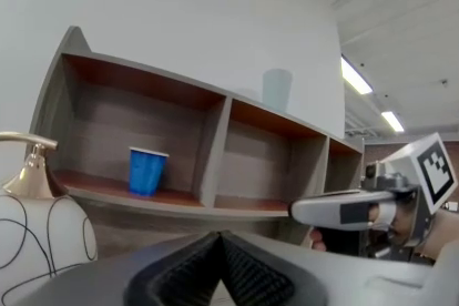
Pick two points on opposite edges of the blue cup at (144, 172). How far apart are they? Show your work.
Real size ≈ 5.7 cm
Edges: (129, 170), (162, 176)
Apparent size = √((162 - 129)² + (176 - 170)²) = 34 px
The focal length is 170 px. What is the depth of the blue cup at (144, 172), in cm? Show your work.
Depth = focal length · real size / apparent size = 170 · 5.7 / 34 = 28.5 cm
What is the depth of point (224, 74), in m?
0.437
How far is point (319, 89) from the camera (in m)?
0.591
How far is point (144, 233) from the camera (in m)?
0.358
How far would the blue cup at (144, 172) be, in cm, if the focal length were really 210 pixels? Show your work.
Depth = focal length · real size / apparent size = 210 · 5.7 / 34 = 35.2 cm
